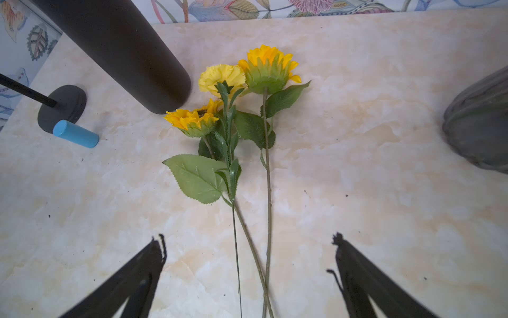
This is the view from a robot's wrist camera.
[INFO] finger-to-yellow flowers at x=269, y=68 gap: 21.9 centimetres
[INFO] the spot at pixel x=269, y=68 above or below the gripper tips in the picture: above
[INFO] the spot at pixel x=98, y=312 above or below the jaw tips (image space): below
